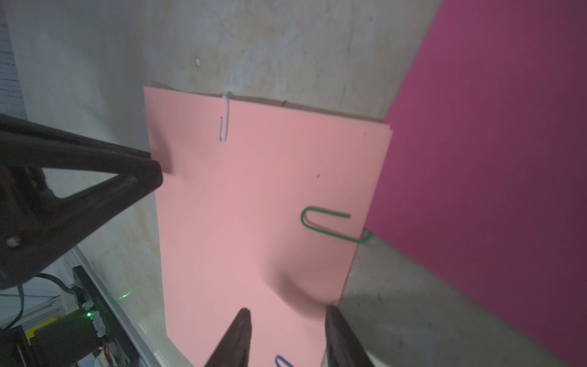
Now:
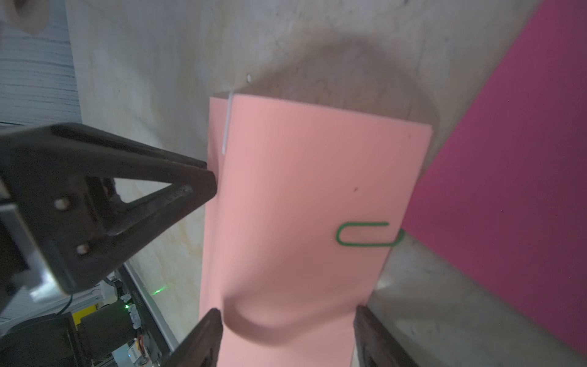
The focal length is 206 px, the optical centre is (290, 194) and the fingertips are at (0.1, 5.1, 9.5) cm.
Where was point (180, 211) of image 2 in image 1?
[124, 200]
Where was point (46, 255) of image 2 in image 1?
out of view
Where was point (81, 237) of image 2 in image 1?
[11, 230]
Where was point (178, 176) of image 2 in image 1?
[119, 166]
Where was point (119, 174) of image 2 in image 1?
[48, 161]
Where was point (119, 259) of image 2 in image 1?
[57, 250]
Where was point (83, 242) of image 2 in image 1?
[15, 234]
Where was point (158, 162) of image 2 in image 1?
[94, 152]
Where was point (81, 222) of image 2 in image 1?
[10, 214]
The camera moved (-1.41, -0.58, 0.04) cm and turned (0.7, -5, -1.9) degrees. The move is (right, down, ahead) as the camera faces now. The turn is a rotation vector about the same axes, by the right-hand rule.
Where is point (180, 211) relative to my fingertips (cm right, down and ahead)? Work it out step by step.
Match in image 1: (124, 200)
Lens distortion: small
Without the rotation = (124, 200) rotated by (-0.7, 5, 1.9) degrees = (152, 197)
Disparity in x = 152 - 180 = -28 px
Pixels from centre = 152 - 290 = -138 px
Depth = (focal length * move right - pixels from centre * move ahead) / disparity = (206 * (-1.41) - (-138) * 0.04) / (-28) = (-290.46 - (-5.52)) / (-28) = -284.94 / (-28) = 10.2 cm
Right of the camera = (x - centre x) * depth / focal length = (180 - 290) * 10.2 / 206 = -5.4 cm
Down from the camera = (y - centre y) * depth / focal length = (211 - 194) * 10.2 / 206 = 0.8 cm
From the fingertips = (right, down, depth) - fingertips = (-5.4, 0.8, 10.2) - (0.1, 5.1, 9.5) = (-5.5, -4.3, 0.7) cm
If I closed now, would that point be between the fingertips? no
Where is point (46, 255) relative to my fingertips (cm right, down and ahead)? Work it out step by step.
Match in image 1: out of view, so can't triangulate
Depth ≈ 7.7 cm
Right of the camera ≈ -9.2 cm
Down from the camera ≈ 2.1 cm
From the fingertips = (right, down, depth) - fingertips = (-9.2, 2.1, 7.7) - (0.1, 5.1, 9.5) = (-9.3, -3.0, -1.8) cm
If I closed now, would that point be between the fingertips? no
